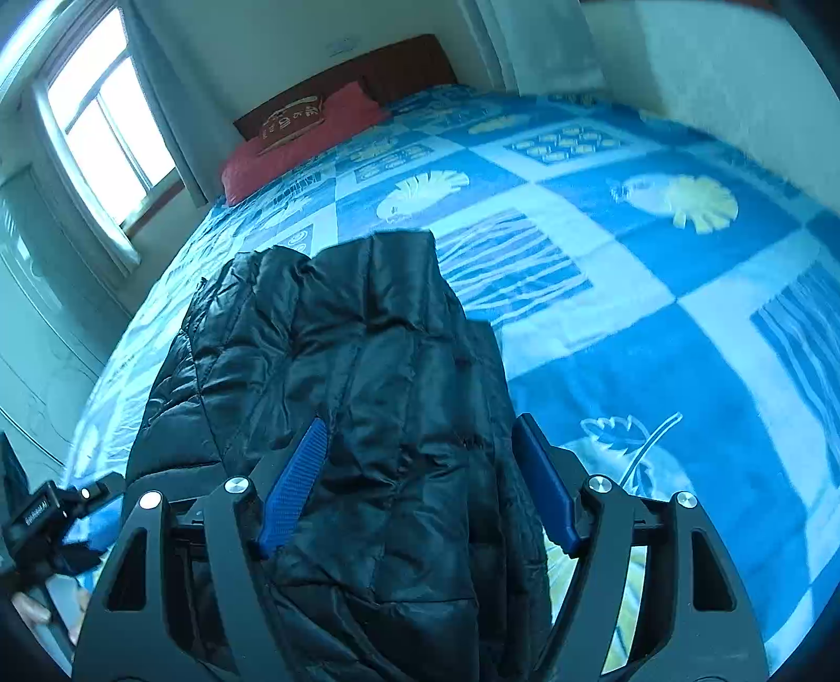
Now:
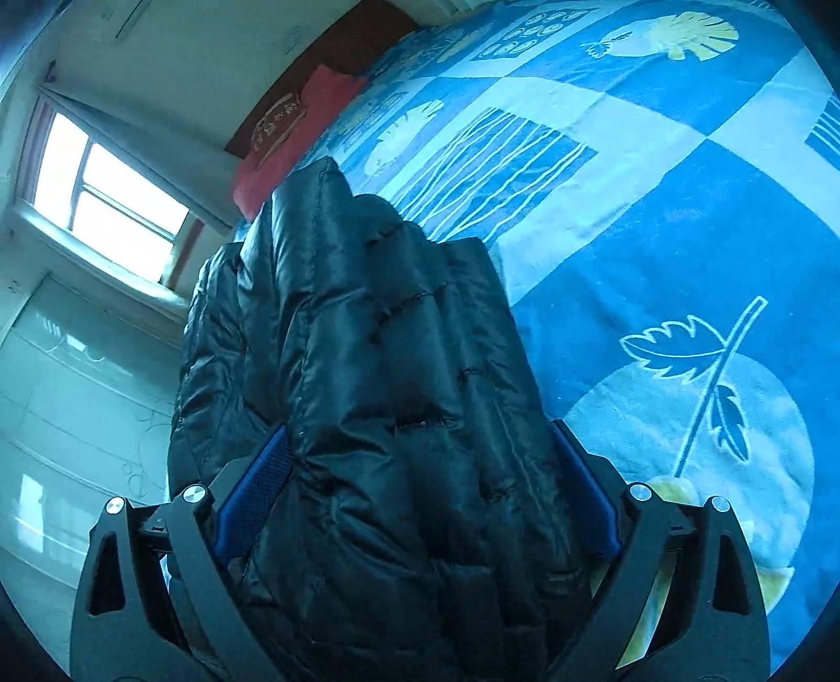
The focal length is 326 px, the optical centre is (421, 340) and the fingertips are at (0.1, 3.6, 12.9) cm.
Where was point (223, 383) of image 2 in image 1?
[261, 375]
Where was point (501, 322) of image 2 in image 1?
[502, 390]
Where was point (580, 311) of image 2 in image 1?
[556, 397]
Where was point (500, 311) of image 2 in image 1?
[502, 382]
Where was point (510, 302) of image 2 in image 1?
[506, 378]
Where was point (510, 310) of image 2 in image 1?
[506, 383]
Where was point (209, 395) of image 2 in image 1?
[243, 383]
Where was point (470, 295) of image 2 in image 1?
[484, 365]
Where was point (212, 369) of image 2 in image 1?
[252, 360]
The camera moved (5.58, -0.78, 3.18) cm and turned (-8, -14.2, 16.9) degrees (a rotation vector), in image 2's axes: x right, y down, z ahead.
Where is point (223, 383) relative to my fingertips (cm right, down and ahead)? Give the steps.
Same point in image 1: (261, 375)
Lens distortion: too large to triangulate
Depth ≈ 13.3 cm
Right of the camera ≈ -9.4 cm
Down from the camera ≈ 2.0 cm
Offset = (right, down, depth) − fingertips = (-9.4, 2.0, 13.3) − (0.1, 3.6, 12.9) = (-9.5, -1.6, 0.4) cm
If I closed now, would that point be between the fingertips? no
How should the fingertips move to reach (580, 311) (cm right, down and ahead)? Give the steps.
Same point in image 1: (556, 397)
Lens distortion: small
With the camera's turn undone = (556, 397) rotated by (8, 14.2, -16.9) degrees = (668, 296)
Shift in x = 668 − 580 = 88 px
Pixels from centre = 668 − 421 = 247 px
Depth = (focal length × move right − pixels from centre × move ahead) / shift = (326 × 5.58 − 247 × 3.18) / 88 = (1819.08 − 785.46) / 88 = 1033.62 / 88 = 11.7 cm
Right of the camera ≈ 6.2 cm
Down from the camera ≈ -1.2 cm
Offset = (right, down, depth) − fingertips = (6.2, -1.2, 11.7) − (0.1, 3.6, 12.9) = (6.1, -4.8, -1.2) cm
If I closed now, would that point be between the fingertips? no
